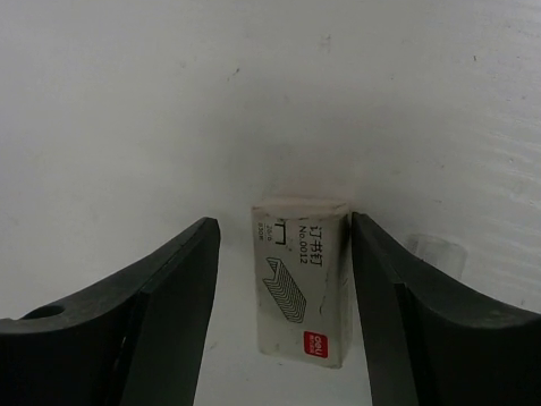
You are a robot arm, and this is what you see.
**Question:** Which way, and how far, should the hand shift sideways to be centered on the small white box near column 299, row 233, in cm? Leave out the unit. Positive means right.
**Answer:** +0.5

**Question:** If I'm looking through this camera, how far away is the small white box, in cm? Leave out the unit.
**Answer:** 13.8

